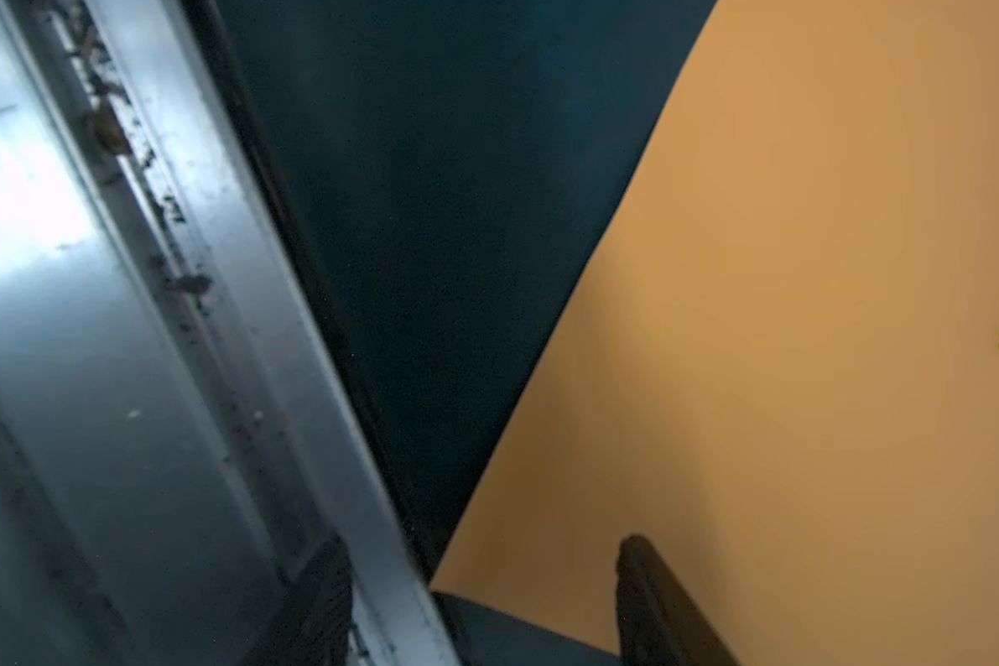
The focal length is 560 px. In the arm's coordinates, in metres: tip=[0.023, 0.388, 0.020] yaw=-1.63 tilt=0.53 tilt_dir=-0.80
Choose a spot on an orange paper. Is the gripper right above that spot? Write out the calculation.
Orange paper: pixel (970, 93)
Where the gripper would land: (438, 537)
Error right in the image ~ 0.149 m
Error up in the image ~ 0.086 m
Image right, in the arm's axes = (cos(yaw), sin(yaw)) = (cos(-1.63), sin(-1.63)) = (-0.059, -0.998)
Image up, in the arm's axes = (-sin(yaw), cos(yaw)) = (0.998, -0.059)
Move = error right * image right + error up * image up = 0.149 * (-0.059, -0.998) + 0.086 * (0.998, -0.059) = (0.077, -0.154) m
Target = tip + move = (0.023, 0.388) + (0.077, -0.154) = (0.100, 0.234) m
Length of the move = sqrt(0.077**2 + (-0.154)**2) = 0.172 m
Lined up (within 0.02 m)? 0.172 >= 0.02, so no
